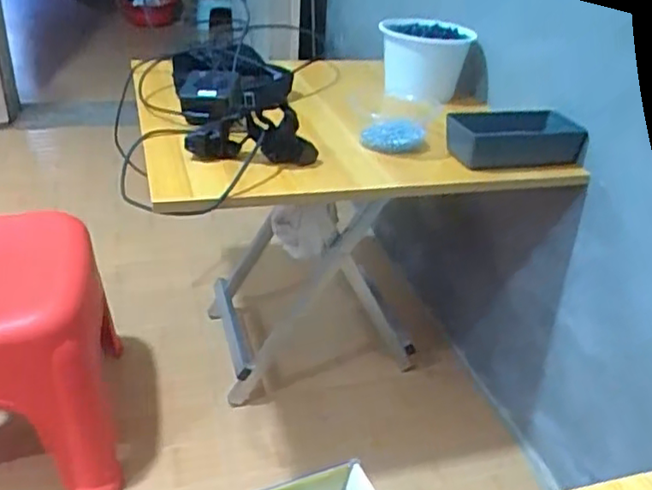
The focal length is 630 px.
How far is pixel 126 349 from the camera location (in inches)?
50.22

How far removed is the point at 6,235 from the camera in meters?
1.070

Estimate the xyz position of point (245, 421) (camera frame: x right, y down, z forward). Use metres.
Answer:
(-0.143, 0.314, 1.129)

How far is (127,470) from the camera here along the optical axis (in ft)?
3.257

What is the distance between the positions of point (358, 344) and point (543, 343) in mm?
412

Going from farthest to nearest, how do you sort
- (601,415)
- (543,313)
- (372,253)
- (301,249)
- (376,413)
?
(372,253), (301,249), (376,413), (543,313), (601,415)

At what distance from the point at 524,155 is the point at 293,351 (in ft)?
2.087

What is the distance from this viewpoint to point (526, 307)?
1073 mm

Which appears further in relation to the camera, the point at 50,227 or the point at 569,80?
the point at 569,80

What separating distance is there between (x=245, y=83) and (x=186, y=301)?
1.806 feet

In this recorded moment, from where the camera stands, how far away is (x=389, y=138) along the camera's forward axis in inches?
34.47

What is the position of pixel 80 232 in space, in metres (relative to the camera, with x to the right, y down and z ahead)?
(-0.422, -0.021, 1.090)

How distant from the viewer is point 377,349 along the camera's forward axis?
52.02 inches

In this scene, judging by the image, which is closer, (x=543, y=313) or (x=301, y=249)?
(x=543, y=313)

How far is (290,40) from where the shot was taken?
169.5 centimetres

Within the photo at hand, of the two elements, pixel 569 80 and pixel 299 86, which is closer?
pixel 299 86

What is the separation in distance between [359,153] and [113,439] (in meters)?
0.609

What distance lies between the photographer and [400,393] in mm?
1181

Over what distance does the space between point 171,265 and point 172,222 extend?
0.134 meters

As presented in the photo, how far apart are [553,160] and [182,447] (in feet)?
2.437

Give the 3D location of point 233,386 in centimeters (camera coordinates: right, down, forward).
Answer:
(-16.8, 25.6, 114.4)

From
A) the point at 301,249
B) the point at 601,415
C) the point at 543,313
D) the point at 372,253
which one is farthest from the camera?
the point at 372,253

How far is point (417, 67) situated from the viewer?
3.529 ft
